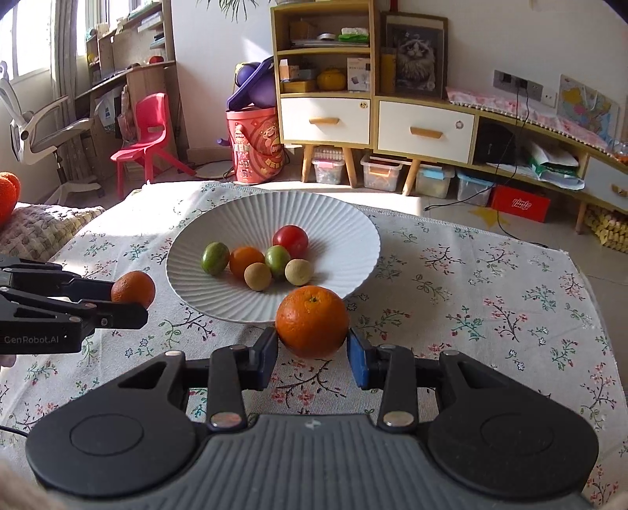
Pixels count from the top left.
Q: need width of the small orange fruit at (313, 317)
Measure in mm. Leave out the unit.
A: 35
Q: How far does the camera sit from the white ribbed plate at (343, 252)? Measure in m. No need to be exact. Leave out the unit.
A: 0.29
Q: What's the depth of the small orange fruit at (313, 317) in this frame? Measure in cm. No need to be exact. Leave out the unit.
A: 13
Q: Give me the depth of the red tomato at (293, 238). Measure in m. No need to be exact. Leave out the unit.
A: 0.30
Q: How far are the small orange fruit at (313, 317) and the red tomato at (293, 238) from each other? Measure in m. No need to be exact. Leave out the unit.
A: 0.18
